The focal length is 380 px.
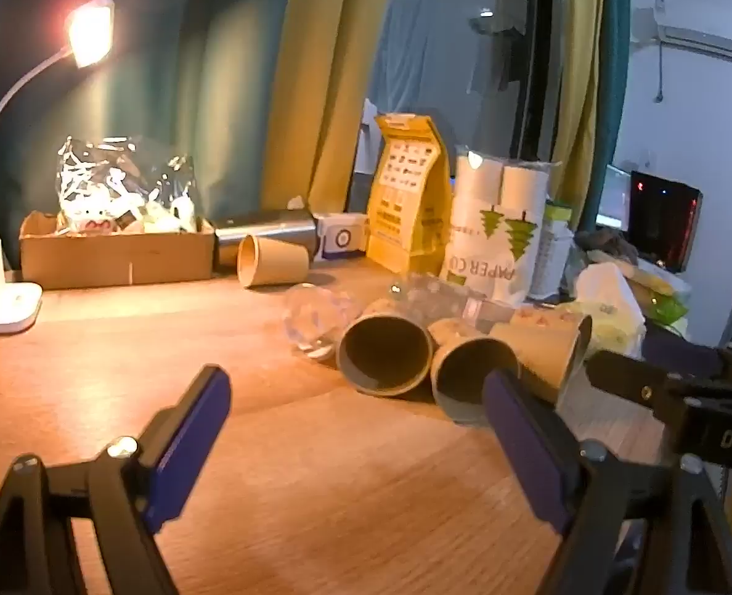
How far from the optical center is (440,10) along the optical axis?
1.330m

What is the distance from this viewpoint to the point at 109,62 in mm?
343

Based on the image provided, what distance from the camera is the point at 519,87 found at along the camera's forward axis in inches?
46.99

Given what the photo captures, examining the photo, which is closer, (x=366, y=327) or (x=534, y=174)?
(x=366, y=327)

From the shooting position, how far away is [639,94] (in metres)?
1.623

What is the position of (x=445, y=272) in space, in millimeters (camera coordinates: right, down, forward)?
(129, -41, 608)

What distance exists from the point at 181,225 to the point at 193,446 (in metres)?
0.451

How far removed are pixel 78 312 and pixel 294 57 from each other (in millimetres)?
438

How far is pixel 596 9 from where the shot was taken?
0.907m

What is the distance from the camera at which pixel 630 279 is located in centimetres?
55.2

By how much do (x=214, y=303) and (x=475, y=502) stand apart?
343 mm

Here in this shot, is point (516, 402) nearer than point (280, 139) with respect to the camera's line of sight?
Yes

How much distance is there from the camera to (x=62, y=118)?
33.2 centimetres

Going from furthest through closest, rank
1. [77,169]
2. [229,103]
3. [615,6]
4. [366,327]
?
[615,6], [229,103], [77,169], [366,327]

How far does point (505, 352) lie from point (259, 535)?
0.219 m

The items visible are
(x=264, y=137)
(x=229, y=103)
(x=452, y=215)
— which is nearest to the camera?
(x=229, y=103)

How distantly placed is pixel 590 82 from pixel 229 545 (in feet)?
5.072

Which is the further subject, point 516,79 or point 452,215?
point 516,79

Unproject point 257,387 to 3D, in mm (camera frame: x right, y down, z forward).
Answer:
(-86, 72, 287)

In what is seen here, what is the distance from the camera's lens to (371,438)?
0.845ft

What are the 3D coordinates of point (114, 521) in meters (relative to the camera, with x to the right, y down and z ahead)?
(-0.047, 0.044, 0.051)

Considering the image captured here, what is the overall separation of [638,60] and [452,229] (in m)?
2.314

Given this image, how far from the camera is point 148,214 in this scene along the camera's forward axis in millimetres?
429
